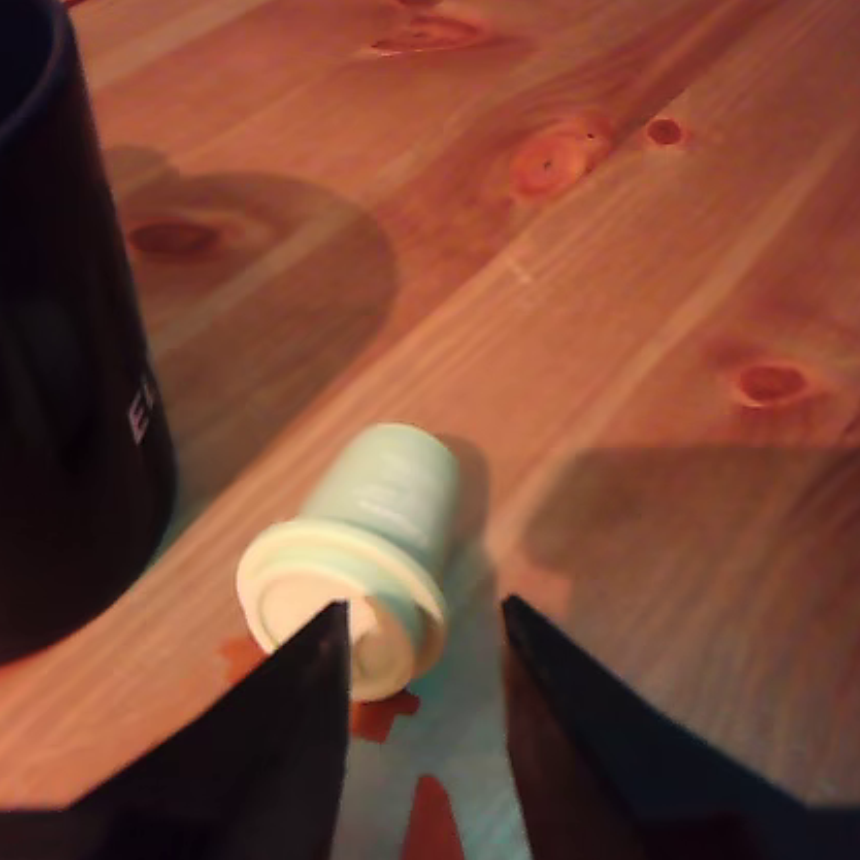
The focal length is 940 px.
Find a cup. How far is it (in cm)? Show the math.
Position in the image: (366, 539)
Opposite edges: (307, 501), (444, 635)
Size in pixels = sqrt((444 - 307)^2 + (635 - 501)^2) = 192 px
Actual size ≈ 3.0 cm
Distance = focal length * actual size / size in pixels = 940 * 3.0 / 192 = 14.7 cm
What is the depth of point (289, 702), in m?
0.100
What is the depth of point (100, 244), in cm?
13.8
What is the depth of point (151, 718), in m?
0.163
